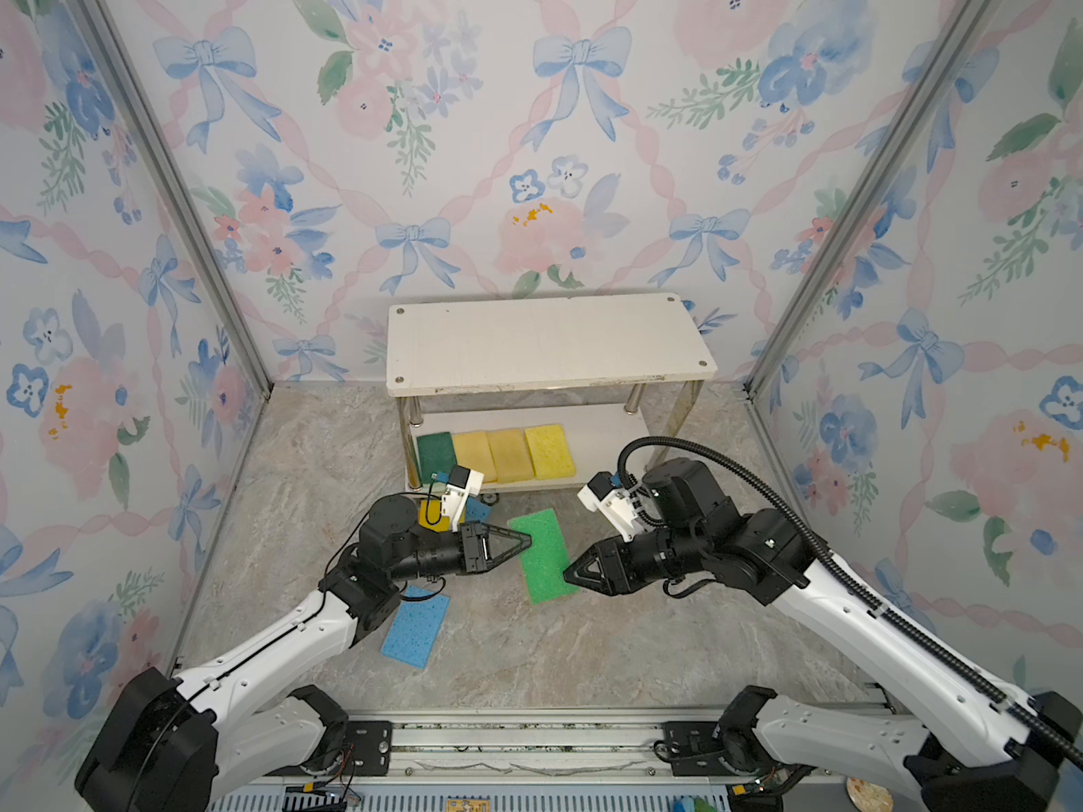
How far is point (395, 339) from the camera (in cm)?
81.4
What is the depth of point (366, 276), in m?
1.049
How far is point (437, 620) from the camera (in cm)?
86.5
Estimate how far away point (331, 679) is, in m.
0.818
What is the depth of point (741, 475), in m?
0.490
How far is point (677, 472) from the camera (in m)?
0.545
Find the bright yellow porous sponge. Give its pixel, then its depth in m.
(551, 457), 1.003 m
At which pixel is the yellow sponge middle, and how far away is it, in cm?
(512, 462), 99.0 cm
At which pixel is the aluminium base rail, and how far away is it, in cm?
(529, 768), 74.2 cm
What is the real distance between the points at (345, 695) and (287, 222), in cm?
83.3
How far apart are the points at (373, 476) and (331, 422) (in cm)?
18.5
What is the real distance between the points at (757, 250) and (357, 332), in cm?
83.5
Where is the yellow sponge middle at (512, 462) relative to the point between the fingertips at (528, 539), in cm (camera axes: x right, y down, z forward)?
-0.5, -9.3, 28.3
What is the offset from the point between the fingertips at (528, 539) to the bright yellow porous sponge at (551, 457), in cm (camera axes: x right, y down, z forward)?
7.2, -10.3, 29.6
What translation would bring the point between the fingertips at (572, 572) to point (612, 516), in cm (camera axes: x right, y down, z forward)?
4.1, -8.4, -5.2
